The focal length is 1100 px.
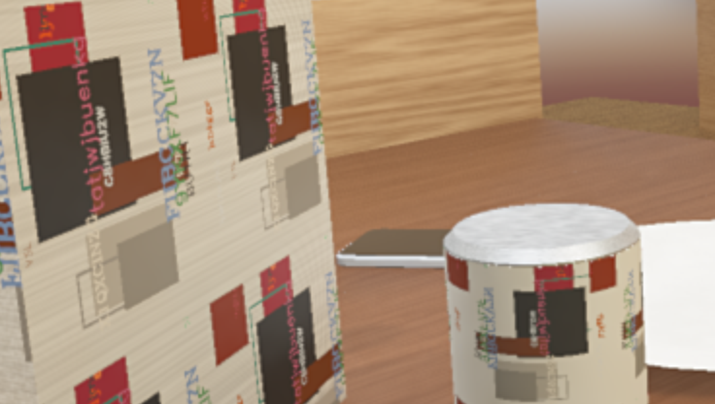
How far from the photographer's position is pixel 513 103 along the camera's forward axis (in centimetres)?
131.1

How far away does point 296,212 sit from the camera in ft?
1.632

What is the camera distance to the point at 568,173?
1.003m

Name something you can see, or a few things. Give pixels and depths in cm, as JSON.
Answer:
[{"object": "can", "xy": [548, 370], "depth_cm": 38.3}]

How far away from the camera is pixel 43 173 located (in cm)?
34.7

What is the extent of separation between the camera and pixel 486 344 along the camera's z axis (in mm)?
391

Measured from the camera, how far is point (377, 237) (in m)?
0.810

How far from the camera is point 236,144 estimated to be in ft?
1.473

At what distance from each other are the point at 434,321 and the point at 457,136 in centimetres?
62.0

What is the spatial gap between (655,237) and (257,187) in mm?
355

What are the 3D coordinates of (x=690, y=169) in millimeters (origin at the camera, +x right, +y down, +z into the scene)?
(303, -28, 974)

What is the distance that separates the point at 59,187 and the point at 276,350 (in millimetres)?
158

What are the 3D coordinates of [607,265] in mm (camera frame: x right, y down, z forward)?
(87, 22, 378)

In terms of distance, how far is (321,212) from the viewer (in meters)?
0.521
